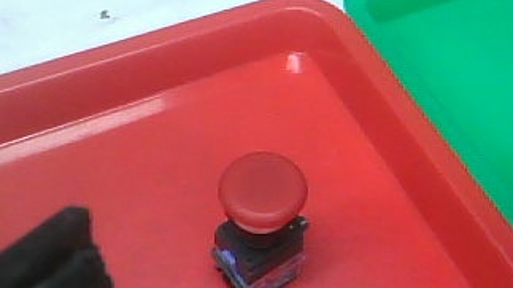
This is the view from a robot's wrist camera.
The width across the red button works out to 0.036 meters.
